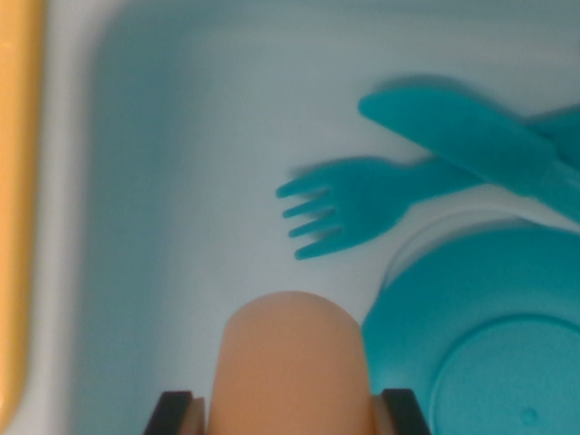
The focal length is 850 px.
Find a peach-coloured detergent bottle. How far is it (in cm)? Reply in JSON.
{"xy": [294, 374], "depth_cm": 15.1}
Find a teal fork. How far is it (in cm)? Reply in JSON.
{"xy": [361, 202], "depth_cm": 23.7}
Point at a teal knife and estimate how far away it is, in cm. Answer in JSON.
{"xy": [536, 172], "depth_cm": 23.1}
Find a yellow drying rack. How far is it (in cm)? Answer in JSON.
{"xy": [20, 109], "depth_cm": 17.4}
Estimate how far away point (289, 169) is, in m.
0.238
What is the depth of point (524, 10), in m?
0.201
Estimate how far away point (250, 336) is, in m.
0.165
